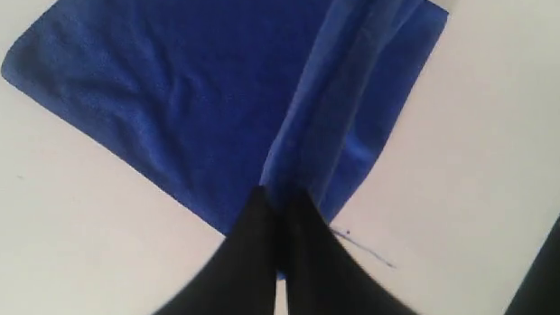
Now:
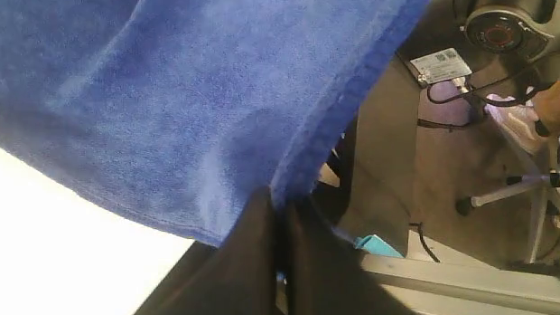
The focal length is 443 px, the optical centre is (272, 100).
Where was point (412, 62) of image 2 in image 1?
out of view
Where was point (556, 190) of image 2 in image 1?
out of view
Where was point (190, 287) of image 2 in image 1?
on the gripper
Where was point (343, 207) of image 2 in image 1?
out of view
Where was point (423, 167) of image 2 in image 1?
out of view
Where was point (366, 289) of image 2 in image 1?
on the gripper
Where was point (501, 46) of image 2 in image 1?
out of view
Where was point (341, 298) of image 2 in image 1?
on the gripper
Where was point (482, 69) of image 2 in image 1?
out of view
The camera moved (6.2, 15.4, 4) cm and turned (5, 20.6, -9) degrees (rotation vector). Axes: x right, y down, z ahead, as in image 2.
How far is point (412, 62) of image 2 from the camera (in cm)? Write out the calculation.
In image 1: out of view, so can't triangulate
Depth ≈ 49.7 cm
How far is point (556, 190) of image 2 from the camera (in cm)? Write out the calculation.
In image 1: out of view, so can't triangulate
Depth ≈ 160.9 cm
